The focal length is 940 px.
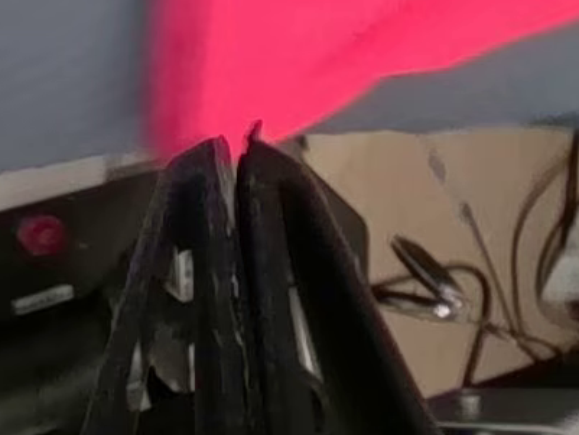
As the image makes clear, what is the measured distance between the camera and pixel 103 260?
636 millimetres

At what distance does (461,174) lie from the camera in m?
1.105

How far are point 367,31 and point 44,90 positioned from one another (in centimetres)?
9.0

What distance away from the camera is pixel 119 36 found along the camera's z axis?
23.3 centimetres

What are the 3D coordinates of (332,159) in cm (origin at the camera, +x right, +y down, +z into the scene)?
(4.0, -6.0, 98.6)

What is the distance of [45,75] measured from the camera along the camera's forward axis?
0.756 ft

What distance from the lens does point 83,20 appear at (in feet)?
0.737

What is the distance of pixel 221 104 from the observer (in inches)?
9.68

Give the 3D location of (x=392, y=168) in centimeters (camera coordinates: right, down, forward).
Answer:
(10.4, -5.3, 103.4)

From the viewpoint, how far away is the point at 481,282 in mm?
1199

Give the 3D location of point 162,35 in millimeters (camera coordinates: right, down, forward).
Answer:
(-33, -46, 236)

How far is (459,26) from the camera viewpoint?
0.919ft

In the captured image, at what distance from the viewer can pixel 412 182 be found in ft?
3.485
